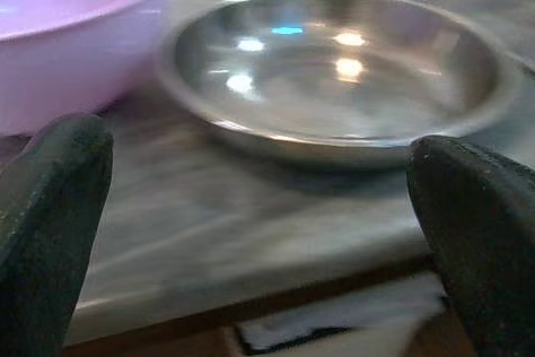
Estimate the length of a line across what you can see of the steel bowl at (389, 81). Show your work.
Physical size ≈ 14.8 cm
Opposite edges: (160, 63), (516, 92)
Size in the image = √((516 − 160)² + (92 − 63)²) = 357 px
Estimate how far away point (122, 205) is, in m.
0.173
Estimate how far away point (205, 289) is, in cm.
14.5
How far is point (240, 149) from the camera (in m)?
0.189
